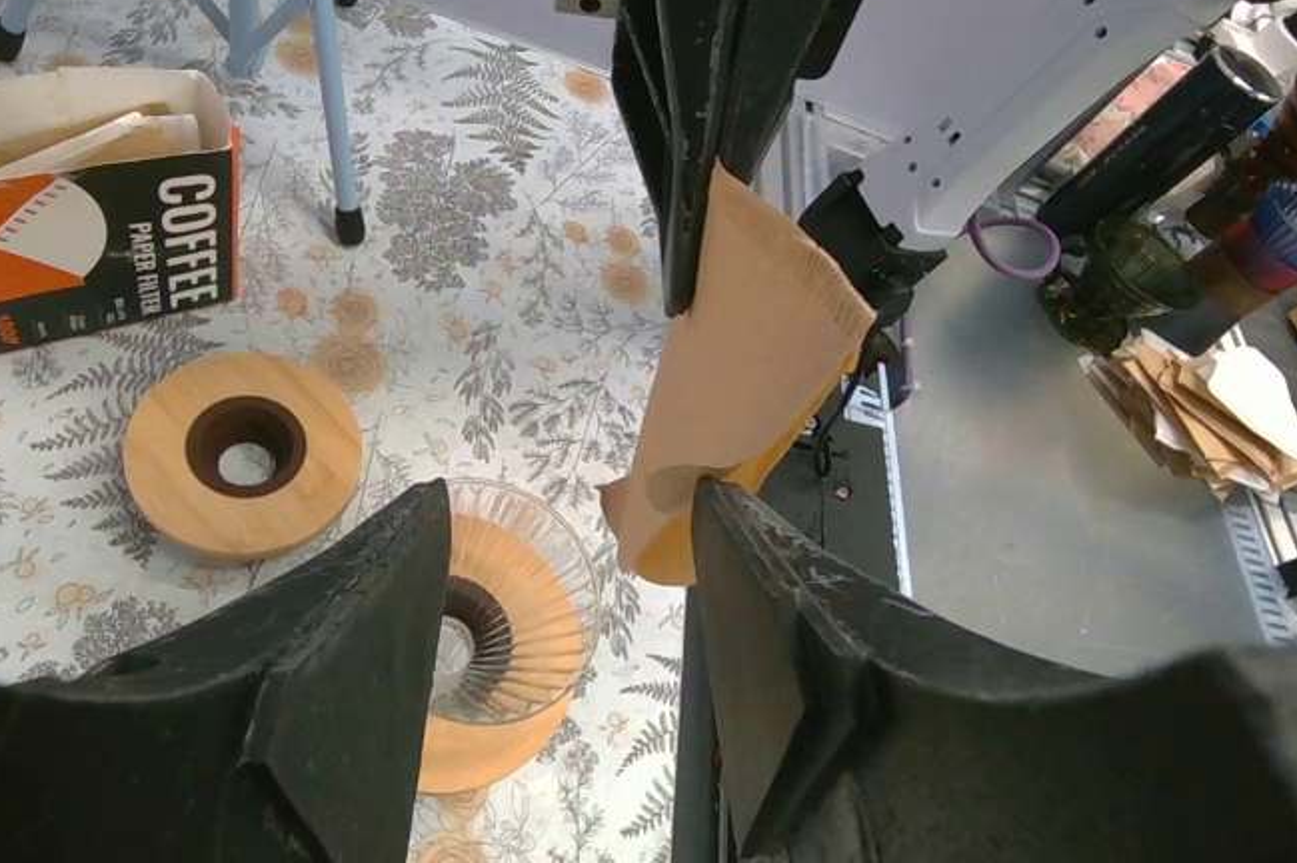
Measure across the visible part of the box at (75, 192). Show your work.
Actual size ≈ 13.5 cm
Endpoints: (49, 75), (105, 327)
Size in the image = √((105 - 49)² + (327 - 75)²) = 258 px
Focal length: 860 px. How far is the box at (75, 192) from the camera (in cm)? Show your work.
Depth = focal length · actual size / size in the image = 860 · 13.5 / 258 = 45.0 cm
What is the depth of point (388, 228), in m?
0.600
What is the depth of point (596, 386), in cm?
58.9
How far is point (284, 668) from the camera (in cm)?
6.8
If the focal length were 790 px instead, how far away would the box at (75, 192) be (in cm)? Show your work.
Depth = focal length · actual size / size in the image = 790 · 13.5 / 258 = 41.3 cm
